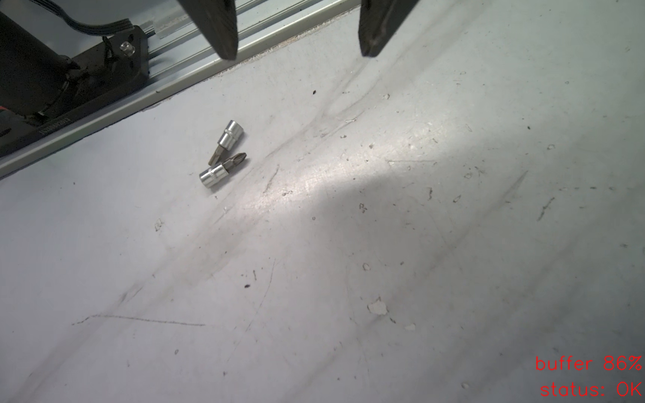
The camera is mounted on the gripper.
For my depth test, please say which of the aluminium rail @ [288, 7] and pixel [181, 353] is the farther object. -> I'd go with the aluminium rail @ [288, 7].
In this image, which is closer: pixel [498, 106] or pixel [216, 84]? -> It looks like pixel [498, 106] is nearer.
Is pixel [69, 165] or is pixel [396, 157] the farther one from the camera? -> Farther: pixel [69, 165]
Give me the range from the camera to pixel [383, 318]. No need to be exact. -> Roughly 123 mm from the viewpoint.
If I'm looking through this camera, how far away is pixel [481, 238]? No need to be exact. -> Estimated at 125 mm.
